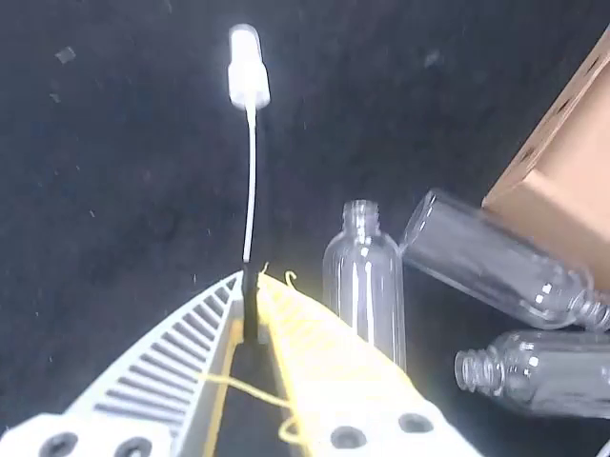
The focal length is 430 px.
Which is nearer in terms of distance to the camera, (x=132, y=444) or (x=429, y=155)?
(x=132, y=444)

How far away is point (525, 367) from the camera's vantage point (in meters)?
0.209

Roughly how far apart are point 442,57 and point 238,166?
0.148 m

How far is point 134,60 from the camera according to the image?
0.287 meters

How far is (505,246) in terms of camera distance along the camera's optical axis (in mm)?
226

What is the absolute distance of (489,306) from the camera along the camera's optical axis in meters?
0.241

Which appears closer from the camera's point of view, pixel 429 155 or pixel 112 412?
pixel 112 412

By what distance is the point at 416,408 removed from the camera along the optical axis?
7.9cm

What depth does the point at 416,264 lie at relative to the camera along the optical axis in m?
0.242

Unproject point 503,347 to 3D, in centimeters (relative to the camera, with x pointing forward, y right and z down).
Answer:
(22.3, 10.7, 6.4)

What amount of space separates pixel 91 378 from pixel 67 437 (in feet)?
0.649

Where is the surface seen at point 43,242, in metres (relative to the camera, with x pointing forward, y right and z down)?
(0.264, -0.152, 0.012)

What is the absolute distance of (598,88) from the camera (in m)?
0.262

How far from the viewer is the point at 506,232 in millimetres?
232

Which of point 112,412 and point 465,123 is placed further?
point 465,123

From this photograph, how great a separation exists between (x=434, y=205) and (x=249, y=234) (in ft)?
0.346

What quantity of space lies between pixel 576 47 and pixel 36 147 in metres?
0.351
